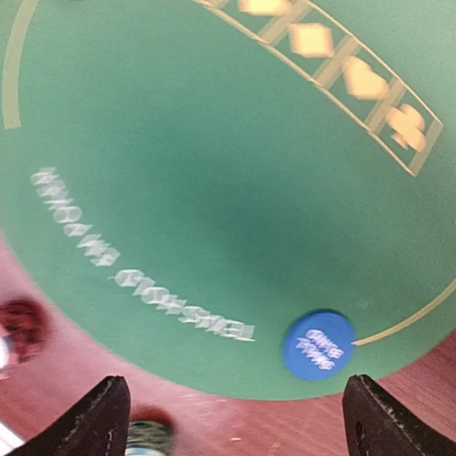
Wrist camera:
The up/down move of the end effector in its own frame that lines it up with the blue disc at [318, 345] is 2.4 inches down.
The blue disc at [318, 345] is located 4.5 inches from the end effector's fingertips.
